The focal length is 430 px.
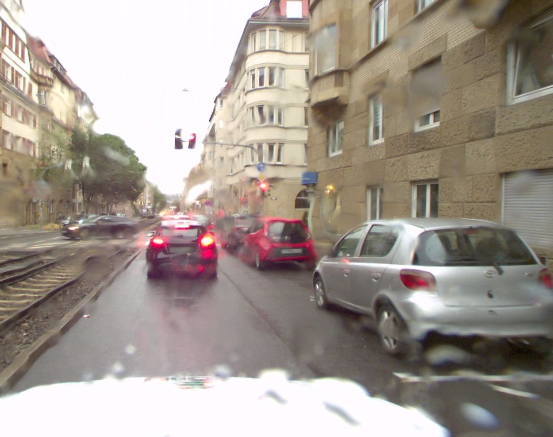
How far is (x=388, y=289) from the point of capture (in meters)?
5.07

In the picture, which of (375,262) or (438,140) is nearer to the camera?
(375,262)

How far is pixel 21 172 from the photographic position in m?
40.0

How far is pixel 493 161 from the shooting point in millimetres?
10576

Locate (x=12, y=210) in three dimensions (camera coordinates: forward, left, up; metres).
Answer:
(37.42, 25.86, 0.74)

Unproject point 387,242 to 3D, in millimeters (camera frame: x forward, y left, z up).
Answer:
(5289, -1167, -266)

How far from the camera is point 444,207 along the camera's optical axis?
12.1m

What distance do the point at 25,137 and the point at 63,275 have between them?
38.0 meters

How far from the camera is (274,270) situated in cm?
1224

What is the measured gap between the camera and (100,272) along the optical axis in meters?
11.0

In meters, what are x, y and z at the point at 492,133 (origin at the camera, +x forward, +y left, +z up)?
(10.56, -4.39, 1.80)

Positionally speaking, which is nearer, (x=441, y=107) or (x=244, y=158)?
(x=441, y=107)

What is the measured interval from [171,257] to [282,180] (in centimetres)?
2862

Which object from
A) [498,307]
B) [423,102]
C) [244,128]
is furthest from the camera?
[244,128]

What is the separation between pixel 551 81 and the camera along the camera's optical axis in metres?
10.2

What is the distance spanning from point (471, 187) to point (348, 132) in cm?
755

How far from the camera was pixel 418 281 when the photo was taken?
4.82 meters

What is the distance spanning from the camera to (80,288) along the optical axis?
27.7 ft

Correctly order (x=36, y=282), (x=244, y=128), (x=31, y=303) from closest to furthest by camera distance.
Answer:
(x=31, y=303)
(x=36, y=282)
(x=244, y=128)

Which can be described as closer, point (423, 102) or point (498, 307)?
point (498, 307)

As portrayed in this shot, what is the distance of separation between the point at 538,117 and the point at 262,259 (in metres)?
6.52

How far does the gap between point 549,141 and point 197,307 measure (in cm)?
761

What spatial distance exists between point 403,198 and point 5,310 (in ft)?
37.1
